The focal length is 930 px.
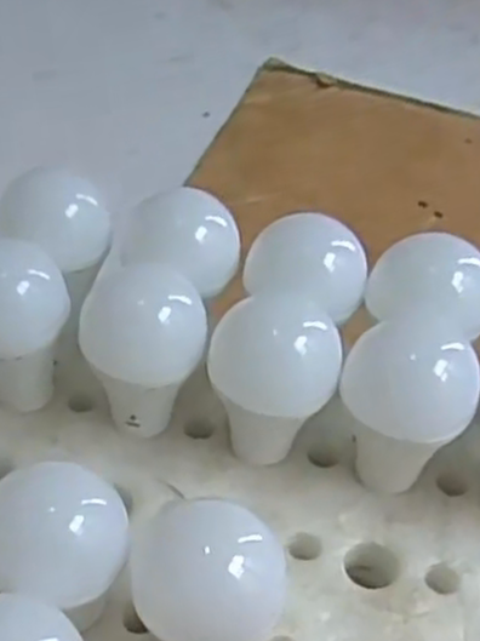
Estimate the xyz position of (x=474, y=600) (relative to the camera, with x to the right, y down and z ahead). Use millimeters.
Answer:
(118, 141, 463)

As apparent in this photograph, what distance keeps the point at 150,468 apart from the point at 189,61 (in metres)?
0.572

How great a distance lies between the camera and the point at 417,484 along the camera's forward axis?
511 millimetres

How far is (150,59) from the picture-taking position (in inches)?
38.17

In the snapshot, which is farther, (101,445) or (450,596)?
(101,445)

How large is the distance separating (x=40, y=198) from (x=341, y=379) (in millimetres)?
198

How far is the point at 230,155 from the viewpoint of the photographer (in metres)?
0.813

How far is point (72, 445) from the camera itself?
0.516 m

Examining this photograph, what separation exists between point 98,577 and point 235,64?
0.683m

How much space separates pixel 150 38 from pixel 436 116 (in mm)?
306

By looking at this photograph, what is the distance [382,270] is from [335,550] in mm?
154

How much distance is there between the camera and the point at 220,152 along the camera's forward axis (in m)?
0.817

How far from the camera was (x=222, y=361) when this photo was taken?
46.2cm

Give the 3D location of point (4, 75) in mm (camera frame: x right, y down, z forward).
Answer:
(-232, -235, 935)

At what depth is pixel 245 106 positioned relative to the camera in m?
0.866

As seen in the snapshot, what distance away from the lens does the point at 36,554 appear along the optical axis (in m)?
0.374

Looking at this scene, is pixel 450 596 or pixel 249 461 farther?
pixel 249 461

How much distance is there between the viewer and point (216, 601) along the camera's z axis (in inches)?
14.58

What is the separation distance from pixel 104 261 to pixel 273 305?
0.382 ft

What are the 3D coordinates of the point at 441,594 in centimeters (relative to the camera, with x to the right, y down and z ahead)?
(10.3, 13.9, 46.6)
